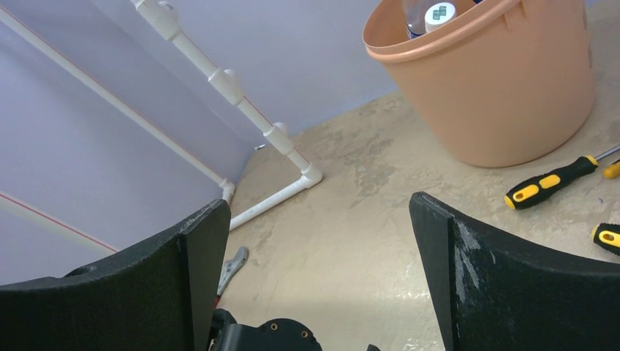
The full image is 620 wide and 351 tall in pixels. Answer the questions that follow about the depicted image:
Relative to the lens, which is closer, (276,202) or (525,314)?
(525,314)

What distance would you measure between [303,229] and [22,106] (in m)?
0.733

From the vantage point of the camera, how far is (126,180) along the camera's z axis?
88.1cm

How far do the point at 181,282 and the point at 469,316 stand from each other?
0.086 meters

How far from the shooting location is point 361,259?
58.7 cm

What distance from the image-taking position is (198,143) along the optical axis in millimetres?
1098

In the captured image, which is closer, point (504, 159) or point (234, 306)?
point (504, 159)

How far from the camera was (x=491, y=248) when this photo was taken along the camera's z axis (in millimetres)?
76

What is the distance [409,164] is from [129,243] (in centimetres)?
74.4

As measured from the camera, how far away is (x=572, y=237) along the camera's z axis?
382mm

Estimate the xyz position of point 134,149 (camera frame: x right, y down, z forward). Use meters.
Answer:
(-0.531, -0.087, 0.923)

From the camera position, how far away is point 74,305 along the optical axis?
5.8 cm

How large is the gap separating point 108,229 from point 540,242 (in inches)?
36.16

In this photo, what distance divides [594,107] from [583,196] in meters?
0.156

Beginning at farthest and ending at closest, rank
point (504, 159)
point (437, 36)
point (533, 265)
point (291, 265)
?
1. point (291, 265)
2. point (504, 159)
3. point (437, 36)
4. point (533, 265)

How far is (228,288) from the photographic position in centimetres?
80.9

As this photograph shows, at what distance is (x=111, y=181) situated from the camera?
2.789 feet

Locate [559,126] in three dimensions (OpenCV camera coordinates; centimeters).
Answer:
(33.3, -7.2, 42.8)

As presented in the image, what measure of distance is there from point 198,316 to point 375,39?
472 mm

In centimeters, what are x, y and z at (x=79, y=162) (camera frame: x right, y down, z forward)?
(-60.6, -4.3, 80.5)

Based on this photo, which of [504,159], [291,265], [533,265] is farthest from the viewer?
[291,265]

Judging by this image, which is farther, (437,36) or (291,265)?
(291,265)

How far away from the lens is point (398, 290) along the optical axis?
1.596ft
